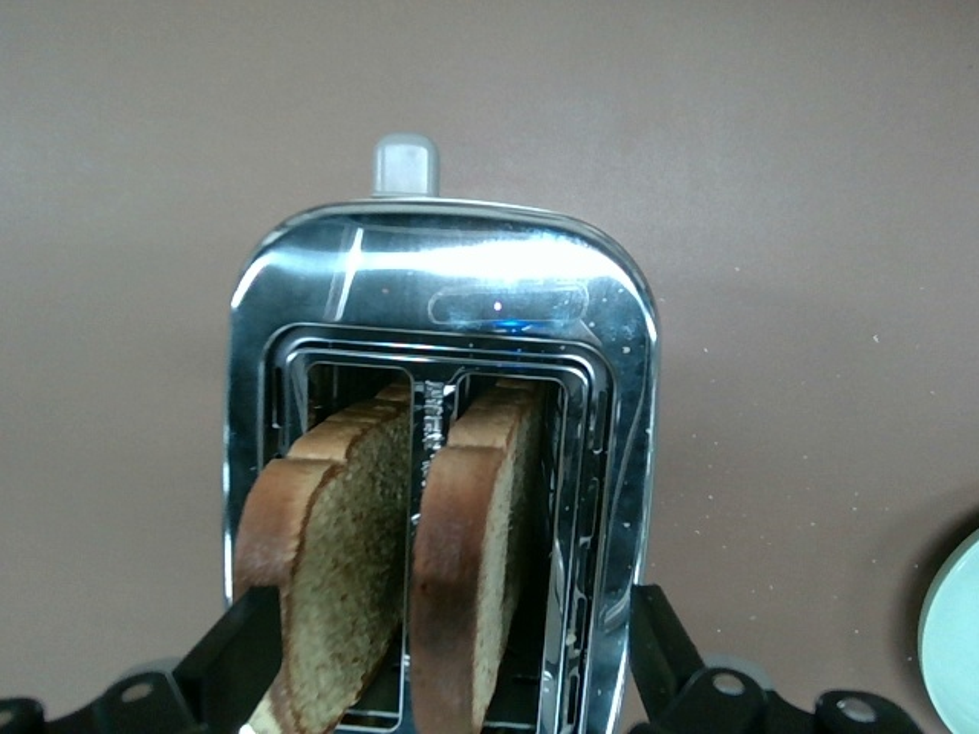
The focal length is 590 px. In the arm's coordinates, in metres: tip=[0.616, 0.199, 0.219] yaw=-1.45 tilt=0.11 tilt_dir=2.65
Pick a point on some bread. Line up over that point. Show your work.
Bread: pixel (467, 569)
Where the gripper would land: (457, 597)
Offset right in the image ≈ 0.003 m
Offset up in the image ≈ 0.008 m
Image right, in the arm's axes = (cos(yaw), sin(yaw)) = (cos(-1.45), sin(-1.45)) = (0.121, -0.993)
Image up, in the arm's axes = (-sin(yaw), cos(yaw)) = (0.993, 0.121)
Move = offset right * image right + offset up * image up = 0.003 * (0.121, -0.993) + 0.008 * (0.993, 0.121) = (0.008, -0.002) m
Target = tip + move = (0.616, 0.199) + (0.008, -0.002) = (0.624, 0.197) m
Length of the move = sqrt(0.008^2 + (-0.002)^2) = 0.008 m
Already lined up (within 0.02 m)? 0.008 < 0.02, so yes
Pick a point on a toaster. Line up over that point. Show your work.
Toaster: pixel (447, 297)
Where the gripper would land: (457, 597)
Offset right in the image ≈ -0.005 m
Offset up in the image ≈ 0.080 m
Image right, in the arm's axes = (cos(yaw), sin(yaw)) = (cos(-1.45), sin(-1.45)) = (0.121, -0.993)
Image up, in the arm's axes = (-sin(yaw), cos(yaw)) = (0.993, 0.121)
Move = offset right * image right + offset up * image up = -0.005 * (0.121, -0.993) + 0.080 * (0.993, 0.121) = (0.079, 0.015) m
Target = tip + move = (0.616, 0.199) + (0.079, 0.015) = (0.695, 0.214) m
Length of the move = sqrt(0.079^2 + 0.015^2) = 0.080 m
Already lined up (within 0.02 m)? 0.080 >= 0.02, so no
